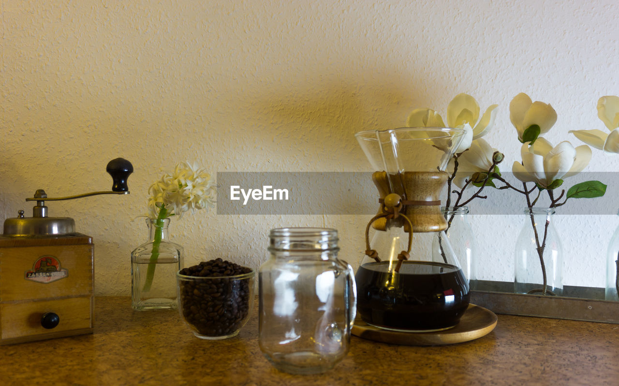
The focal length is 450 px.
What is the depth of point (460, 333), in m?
0.63
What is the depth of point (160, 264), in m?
0.83
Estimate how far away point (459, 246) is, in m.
0.84
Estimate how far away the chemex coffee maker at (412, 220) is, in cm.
65.5
